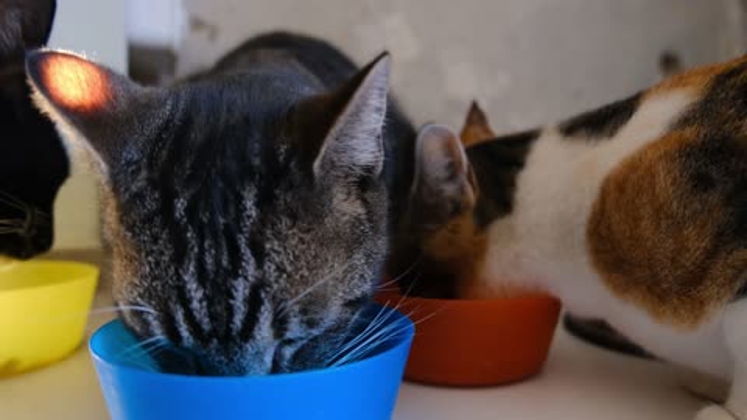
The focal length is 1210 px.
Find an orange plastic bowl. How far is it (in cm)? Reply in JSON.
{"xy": [476, 338], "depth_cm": 73.8}
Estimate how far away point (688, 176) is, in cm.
67.2
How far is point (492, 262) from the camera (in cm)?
78.9
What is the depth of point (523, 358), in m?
0.756
